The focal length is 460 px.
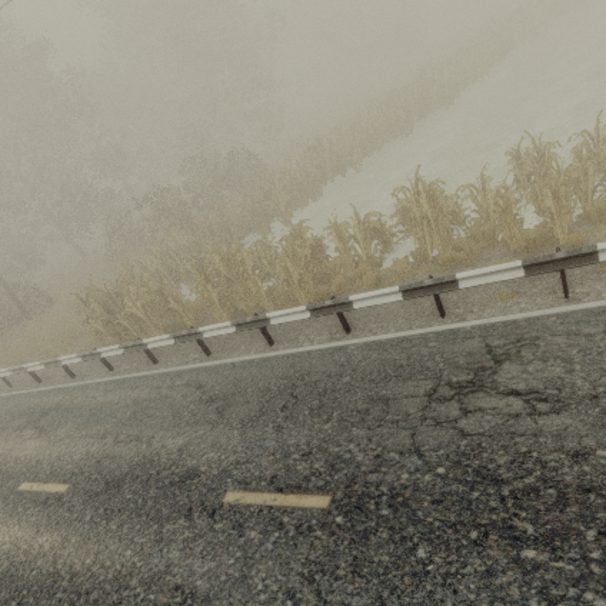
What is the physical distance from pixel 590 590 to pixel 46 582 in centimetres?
723

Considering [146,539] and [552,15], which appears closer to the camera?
[146,539]

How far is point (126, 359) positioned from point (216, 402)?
6.33 m

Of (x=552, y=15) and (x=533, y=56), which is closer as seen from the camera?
(x=533, y=56)

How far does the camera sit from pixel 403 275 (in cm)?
1023

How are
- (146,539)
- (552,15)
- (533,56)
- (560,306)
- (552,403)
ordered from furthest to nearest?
(552,15) → (533,56) → (560,306) → (146,539) → (552,403)

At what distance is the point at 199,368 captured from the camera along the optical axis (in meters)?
10.9

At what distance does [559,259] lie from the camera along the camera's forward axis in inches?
264

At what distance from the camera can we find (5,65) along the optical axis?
31.2 m

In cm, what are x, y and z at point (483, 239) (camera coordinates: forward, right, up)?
(996, 397, 135)

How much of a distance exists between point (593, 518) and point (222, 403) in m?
6.48

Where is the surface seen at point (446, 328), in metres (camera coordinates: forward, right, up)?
(7.75, 2.49, -0.46)

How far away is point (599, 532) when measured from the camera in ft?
12.5

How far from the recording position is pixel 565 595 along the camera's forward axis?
354cm

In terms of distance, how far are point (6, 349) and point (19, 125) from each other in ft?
59.0

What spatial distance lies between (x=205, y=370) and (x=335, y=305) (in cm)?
367

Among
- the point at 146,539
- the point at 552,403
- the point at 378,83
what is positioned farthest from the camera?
the point at 378,83

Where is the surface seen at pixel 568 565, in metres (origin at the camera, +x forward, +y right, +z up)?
(3.71, 2.33, -2.31)

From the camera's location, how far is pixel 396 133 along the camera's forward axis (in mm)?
24375

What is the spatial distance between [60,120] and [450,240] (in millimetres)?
28331

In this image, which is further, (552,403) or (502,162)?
(502,162)
